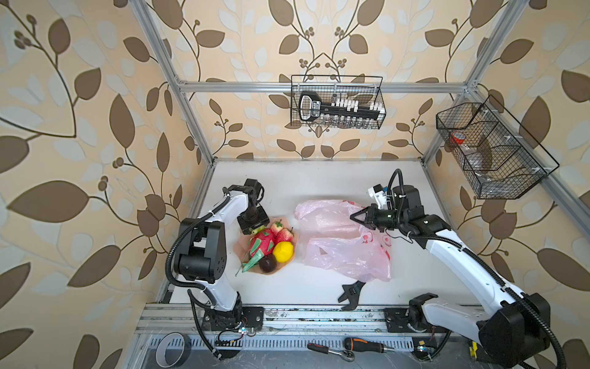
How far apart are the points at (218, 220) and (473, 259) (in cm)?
55.8
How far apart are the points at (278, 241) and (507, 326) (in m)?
0.660
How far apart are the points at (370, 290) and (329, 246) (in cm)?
27.1
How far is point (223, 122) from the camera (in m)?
1.087
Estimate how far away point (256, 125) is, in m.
1.095
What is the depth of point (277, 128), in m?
1.103
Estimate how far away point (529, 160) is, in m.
0.654
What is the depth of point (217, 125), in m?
1.103
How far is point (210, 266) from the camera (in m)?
0.475
